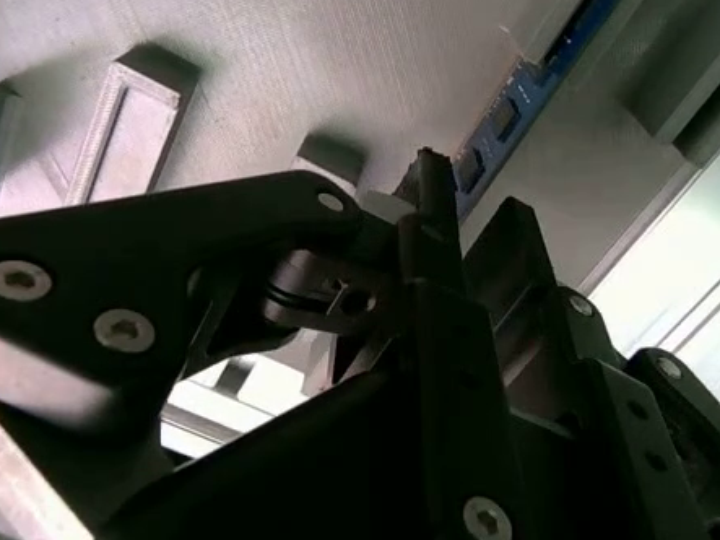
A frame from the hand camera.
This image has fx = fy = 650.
The surface at (442,199) has a depth from the camera of 12.7 cm.
The actual distance between the surface at (119,275) and the surface at (442,199) is close to 6.7 cm.
Measured from the camera, the surface at (106,459) is 7.2 cm away.
The surface at (4,371) lies at roughly 7.0 cm from the camera.
